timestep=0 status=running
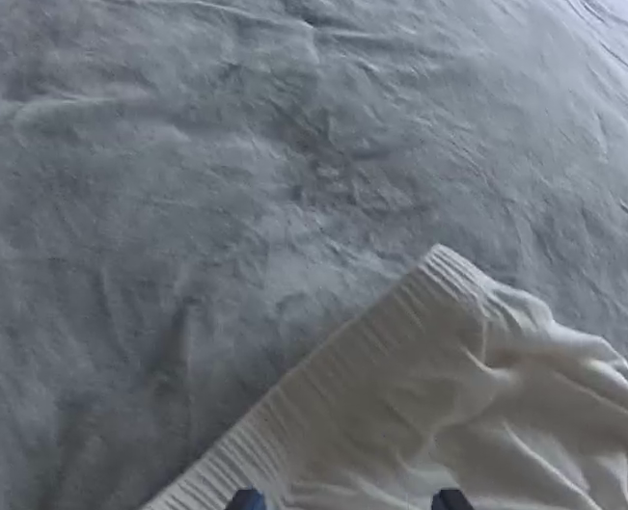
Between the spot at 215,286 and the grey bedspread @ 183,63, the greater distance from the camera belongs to the grey bedspread @ 183,63.
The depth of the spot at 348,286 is 269 millimeters.
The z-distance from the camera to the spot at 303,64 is 366 millimeters.
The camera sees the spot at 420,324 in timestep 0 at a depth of 225 millimeters.
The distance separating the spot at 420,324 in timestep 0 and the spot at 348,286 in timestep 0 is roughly 49 millimeters.
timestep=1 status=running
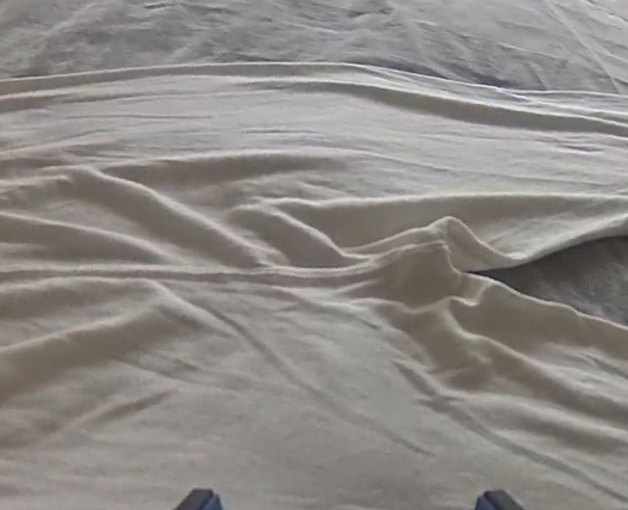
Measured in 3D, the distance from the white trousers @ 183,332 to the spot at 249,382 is 27 millimeters.
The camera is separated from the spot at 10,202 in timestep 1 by 246 millimeters.
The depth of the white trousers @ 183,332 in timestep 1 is 215 millimeters.
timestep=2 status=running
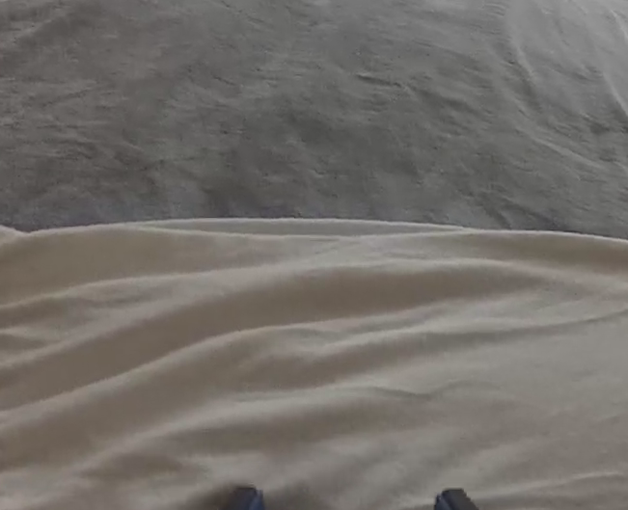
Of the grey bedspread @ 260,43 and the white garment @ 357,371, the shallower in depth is the white garment.
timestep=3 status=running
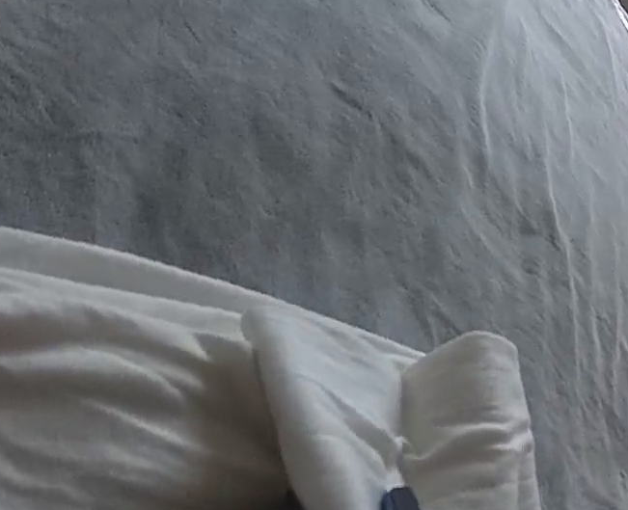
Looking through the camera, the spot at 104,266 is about 162 millimeters away.
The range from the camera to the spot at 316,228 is 241 millimeters.
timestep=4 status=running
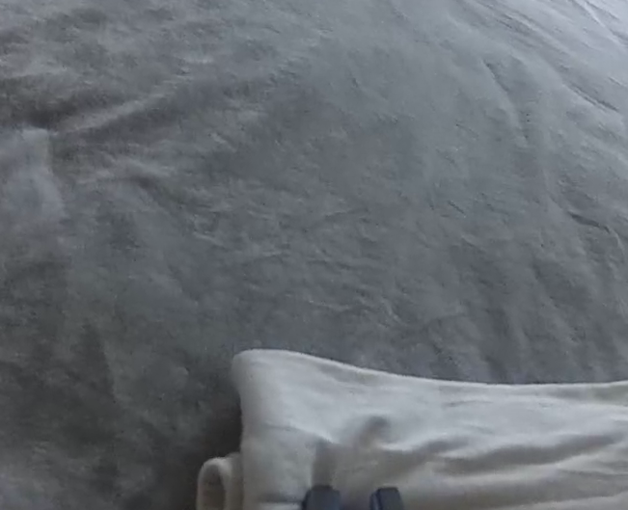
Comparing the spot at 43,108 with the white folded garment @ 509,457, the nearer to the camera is the white folded garment @ 509,457.
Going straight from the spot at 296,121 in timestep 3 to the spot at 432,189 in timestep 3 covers 79 millimeters.
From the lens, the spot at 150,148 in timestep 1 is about 289 millimeters away.
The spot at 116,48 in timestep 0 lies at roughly 302 millimeters from the camera.
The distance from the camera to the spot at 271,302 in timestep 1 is 231 millimeters.
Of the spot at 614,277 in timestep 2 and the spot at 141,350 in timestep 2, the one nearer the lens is the spot at 141,350 in timestep 2.
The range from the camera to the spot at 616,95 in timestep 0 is 651 millimeters.
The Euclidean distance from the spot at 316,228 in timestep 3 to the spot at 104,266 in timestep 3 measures 93 millimeters.
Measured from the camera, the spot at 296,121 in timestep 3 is 260 millimeters away.
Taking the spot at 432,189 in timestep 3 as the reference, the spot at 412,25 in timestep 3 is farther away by 73 millimeters.
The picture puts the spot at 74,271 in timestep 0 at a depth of 217 millimeters.
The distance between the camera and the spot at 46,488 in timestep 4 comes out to 155 millimeters.
